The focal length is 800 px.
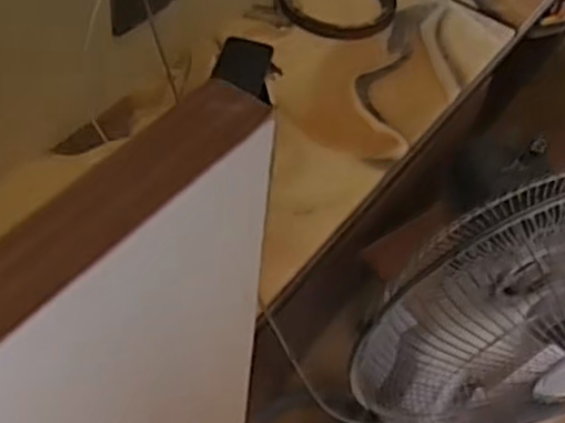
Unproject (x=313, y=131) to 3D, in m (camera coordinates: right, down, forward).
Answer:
(0.049, -0.126, 1.258)

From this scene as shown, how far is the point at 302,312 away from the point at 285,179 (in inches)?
8.02

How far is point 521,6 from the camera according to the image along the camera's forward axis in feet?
5.210

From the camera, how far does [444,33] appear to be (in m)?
1.468

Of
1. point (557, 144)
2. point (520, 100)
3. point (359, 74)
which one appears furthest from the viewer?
point (520, 100)

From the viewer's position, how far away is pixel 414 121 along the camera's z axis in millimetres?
1315

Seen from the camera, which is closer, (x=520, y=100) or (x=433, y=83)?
(x=433, y=83)

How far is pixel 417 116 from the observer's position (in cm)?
132.1

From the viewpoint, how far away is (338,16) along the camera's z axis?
4.745 ft

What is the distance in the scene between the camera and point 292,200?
1212 millimetres

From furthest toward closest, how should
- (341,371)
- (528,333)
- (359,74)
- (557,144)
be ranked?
(557,144) → (359,74) → (341,371) → (528,333)

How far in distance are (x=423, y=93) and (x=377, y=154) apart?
15.8 cm

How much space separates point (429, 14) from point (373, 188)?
44.5 centimetres

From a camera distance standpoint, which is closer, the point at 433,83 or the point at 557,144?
the point at 433,83

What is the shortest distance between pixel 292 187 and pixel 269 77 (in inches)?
6.76

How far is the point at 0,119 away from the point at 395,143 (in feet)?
2.142

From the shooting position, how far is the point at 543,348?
2.435ft

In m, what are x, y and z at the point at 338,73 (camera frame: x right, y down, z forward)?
(0.092, -0.227, 1.314)

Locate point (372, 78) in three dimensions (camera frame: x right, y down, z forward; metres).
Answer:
(0.155, -0.229, 1.370)

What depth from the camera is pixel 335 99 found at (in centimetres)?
128.8

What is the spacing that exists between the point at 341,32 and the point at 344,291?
0.490 m

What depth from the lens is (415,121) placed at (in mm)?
1315
